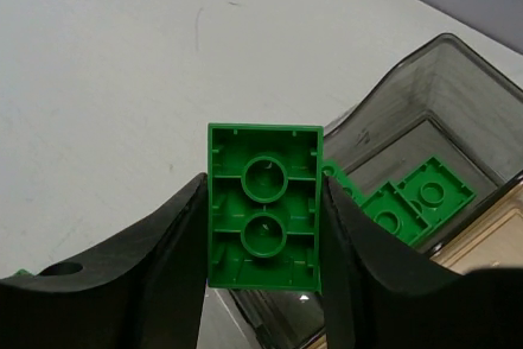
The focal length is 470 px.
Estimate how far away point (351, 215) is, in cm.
10.9
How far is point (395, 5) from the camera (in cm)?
33.0
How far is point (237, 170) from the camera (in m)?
0.143
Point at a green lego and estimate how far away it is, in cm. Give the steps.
Location: (266, 178)
Endpoints: (262, 289), (265, 126)
Size in the image = √((265 − 262)² + (289 − 126)²) = 163 px
Real size ≈ 4.8 cm
Depth = focal length × real size ÷ size in the image = 470 × 4.8 ÷ 163 = 13.8 cm
